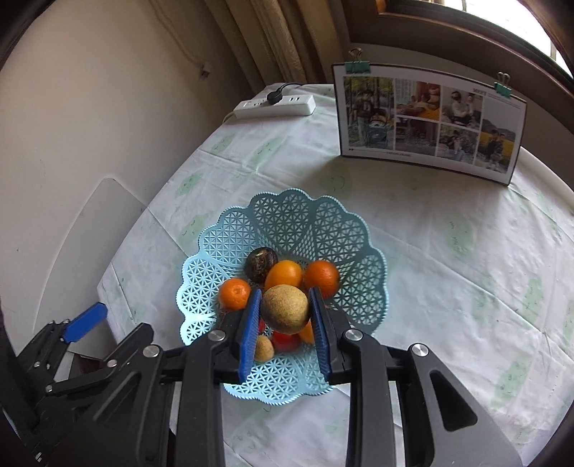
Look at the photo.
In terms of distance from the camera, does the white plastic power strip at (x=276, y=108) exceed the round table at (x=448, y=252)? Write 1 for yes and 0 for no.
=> 1
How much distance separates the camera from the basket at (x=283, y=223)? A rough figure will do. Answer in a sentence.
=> From the lens, the basket at (x=283, y=223) is about 0.26 metres away.
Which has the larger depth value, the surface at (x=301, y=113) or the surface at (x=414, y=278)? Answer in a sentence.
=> Comparing how far the surface at (x=301, y=113) and the surface at (x=414, y=278) are from the camera, the farther is the surface at (x=301, y=113).
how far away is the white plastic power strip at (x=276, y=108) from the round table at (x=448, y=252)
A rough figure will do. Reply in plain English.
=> Straight-line distance, the round table at (x=448, y=252) to the white plastic power strip at (x=276, y=108): 0.41 metres.
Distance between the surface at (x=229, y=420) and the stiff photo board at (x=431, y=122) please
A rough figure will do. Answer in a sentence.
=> From the surface at (x=229, y=420) to the stiff photo board at (x=431, y=122) it is 0.46 metres.
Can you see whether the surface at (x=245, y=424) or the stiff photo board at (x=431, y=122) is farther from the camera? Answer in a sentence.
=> Of the pair the surface at (x=245, y=424) and the stiff photo board at (x=431, y=122), the one farther out is the stiff photo board at (x=431, y=122).
